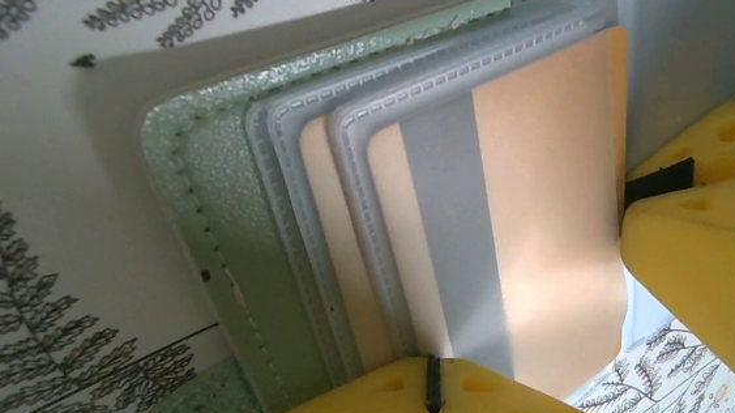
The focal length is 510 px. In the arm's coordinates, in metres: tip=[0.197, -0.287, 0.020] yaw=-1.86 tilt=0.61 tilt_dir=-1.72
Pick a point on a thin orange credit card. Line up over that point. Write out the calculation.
Thin orange credit card: at (548, 224)
Going straight down, the gripper lands at: (406, 359)
Offset right in the image ≈ 0.028 m
Offset up in the image ≈ 0.025 m
Image right, in the arm's axes = (cos(yaw), sin(yaw)) = (cos(-1.86), sin(-1.86)) = (-0.285, -0.958)
Image up, in the arm's axes = (-sin(yaw), cos(yaw)) = (0.958, -0.285)
Move = offset right × image right + offset up × image up = 0.028 × (-0.285, -0.958) + 0.025 × (0.958, -0.285) = (0.016, -0.034) m
Goal = tip + move = (0.197, -0.287) + (0.016, -0.034) = (0.213, -0.321) m
Length of the move = √(0.016² + (-0.034)²) = 0.038 m
Lined up before moving (within 0.02 m)? 0.038 ≥ 0.02, so no
